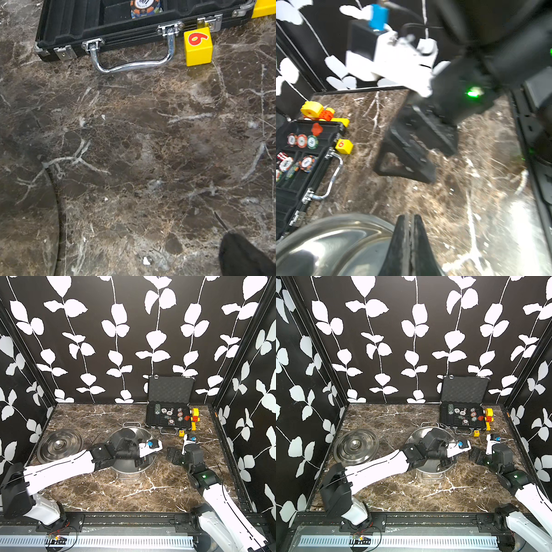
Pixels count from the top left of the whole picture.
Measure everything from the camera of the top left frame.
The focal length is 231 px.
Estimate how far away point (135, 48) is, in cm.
31.6
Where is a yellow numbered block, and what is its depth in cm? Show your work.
Position in the image: (198, 47)
Opposite edges: (184, 47), (211, 42)
Size in the image = √((211 − 184)² + (47 − 42)²) = 27 px
True size ≈ 2.9 cm
Distance from the camera = focal length × true size ÷ size in the image = 231 × 2.9 ÷ 27 = 24.8 cm
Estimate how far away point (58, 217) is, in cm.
24.6
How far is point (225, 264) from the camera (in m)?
0.090
